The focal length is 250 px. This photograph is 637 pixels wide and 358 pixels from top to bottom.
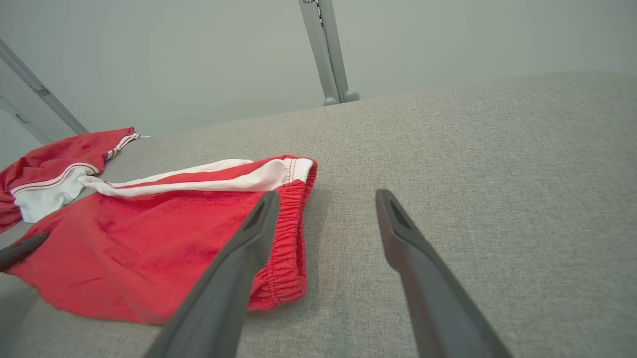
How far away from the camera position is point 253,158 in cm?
29.5

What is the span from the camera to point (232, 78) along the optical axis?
67.3 centimetres

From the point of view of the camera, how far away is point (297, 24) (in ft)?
1.84

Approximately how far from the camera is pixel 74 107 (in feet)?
2.70

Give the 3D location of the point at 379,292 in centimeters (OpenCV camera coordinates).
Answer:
(3.8, 7.0, 14.9)

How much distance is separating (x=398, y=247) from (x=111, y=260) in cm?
24.8

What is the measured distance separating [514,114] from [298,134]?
233mm

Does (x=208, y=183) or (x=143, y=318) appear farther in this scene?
(x=208, y=183)

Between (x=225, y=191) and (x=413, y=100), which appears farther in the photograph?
(x=413, y=100)

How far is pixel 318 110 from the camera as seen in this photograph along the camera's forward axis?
37.6 cm

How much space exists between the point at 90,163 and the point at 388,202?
19.54 inches

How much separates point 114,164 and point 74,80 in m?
0.62

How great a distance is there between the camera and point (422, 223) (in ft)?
0.57

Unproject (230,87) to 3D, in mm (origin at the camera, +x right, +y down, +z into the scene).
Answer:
(-251, -259, 690)

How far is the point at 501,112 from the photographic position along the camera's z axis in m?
0.24

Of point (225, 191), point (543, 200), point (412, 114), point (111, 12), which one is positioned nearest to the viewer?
point (543, 200)

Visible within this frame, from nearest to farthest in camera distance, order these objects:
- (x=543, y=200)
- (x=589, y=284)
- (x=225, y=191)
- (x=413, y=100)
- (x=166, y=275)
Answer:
(x=589, y=284)
(x=543, y=200)
(x=166, y=275)
(x=225, y=191)
(x=413, y=100)

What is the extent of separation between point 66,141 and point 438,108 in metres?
0.68

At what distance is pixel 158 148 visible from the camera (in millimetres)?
412

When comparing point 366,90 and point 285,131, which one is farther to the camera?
point 366,90

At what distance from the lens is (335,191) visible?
0.717 ft

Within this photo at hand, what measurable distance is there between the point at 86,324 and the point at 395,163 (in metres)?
0.30

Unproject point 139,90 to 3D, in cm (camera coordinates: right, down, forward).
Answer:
(-55.6, -27.4, 74.1)
